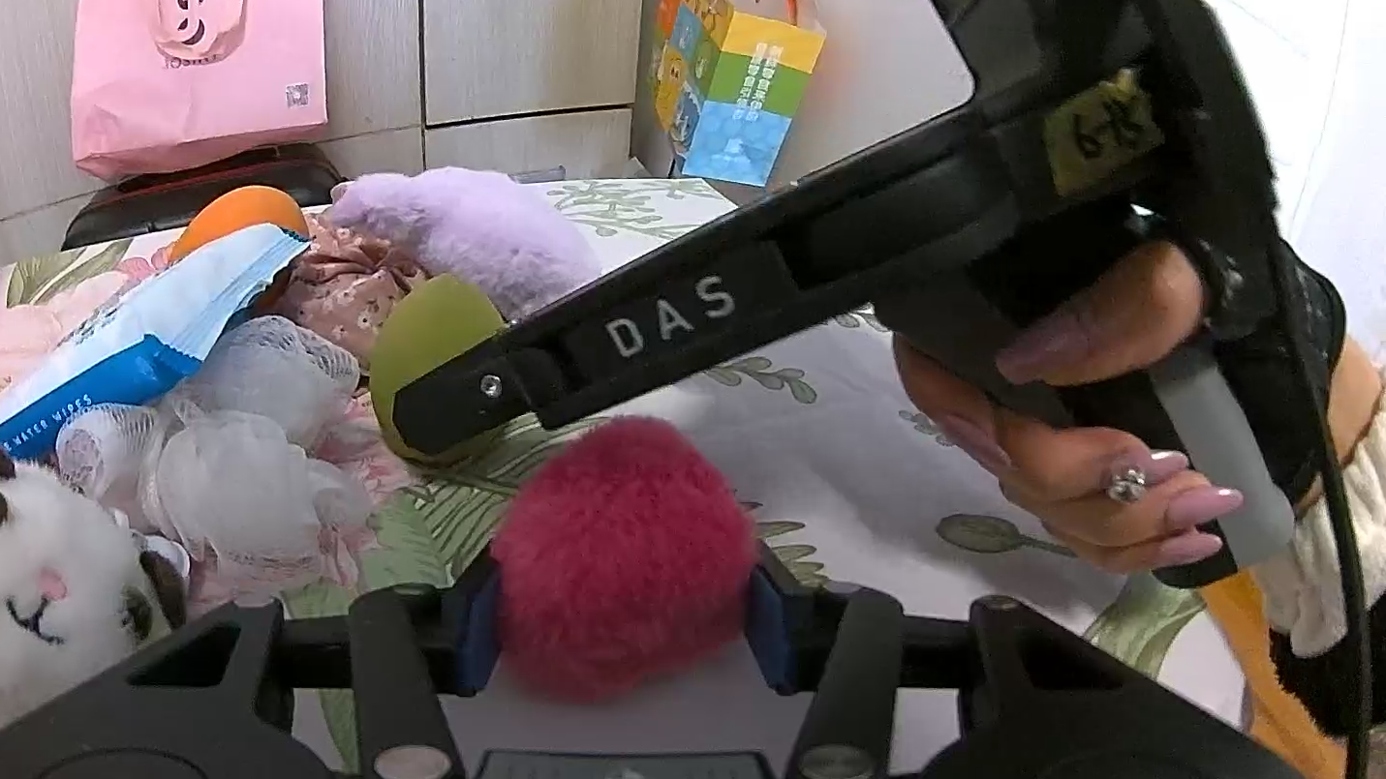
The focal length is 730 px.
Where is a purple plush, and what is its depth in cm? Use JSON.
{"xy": [484, 228], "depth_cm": 21.7}
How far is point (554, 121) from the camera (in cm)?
105.8
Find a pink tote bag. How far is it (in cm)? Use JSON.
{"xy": [200, 49], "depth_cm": 65.0}
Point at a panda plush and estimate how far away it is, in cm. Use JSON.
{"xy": [43, 591], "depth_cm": 8.0}
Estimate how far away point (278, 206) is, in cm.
21.0
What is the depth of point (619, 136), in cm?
112.8
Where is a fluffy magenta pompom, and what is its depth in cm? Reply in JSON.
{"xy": [624, 552], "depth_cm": 11.9}
